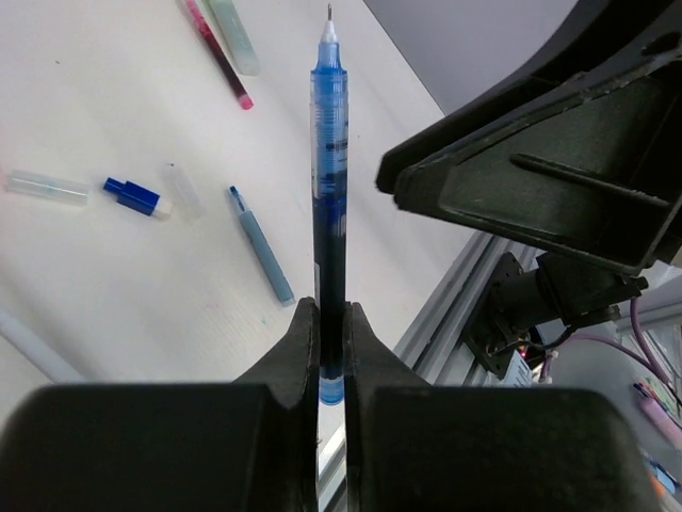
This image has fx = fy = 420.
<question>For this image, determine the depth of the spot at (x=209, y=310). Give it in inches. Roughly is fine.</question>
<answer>That's 11 in.</answer>
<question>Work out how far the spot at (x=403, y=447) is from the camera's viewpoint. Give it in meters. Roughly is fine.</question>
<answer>That's 0.03 m.</answer>
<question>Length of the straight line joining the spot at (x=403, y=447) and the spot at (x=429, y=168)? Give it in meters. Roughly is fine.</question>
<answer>Somewhere around 0.10 m.</answer>
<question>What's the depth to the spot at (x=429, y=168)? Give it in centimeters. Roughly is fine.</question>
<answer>The spot at (x=429, y=168) sits about 12 cm away.</answer>
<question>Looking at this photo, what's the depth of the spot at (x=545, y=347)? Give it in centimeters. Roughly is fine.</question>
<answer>Looks like 49 cm.</answer>
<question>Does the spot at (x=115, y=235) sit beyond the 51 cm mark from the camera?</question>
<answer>no</answer>
